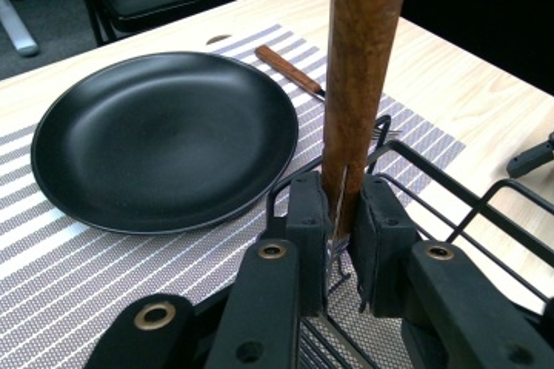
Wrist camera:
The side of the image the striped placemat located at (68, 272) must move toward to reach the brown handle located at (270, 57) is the right.
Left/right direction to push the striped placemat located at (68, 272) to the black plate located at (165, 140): right.
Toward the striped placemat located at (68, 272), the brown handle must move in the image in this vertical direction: down.
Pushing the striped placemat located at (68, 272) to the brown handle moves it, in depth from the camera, farther
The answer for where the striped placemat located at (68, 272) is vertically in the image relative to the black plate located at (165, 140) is down.
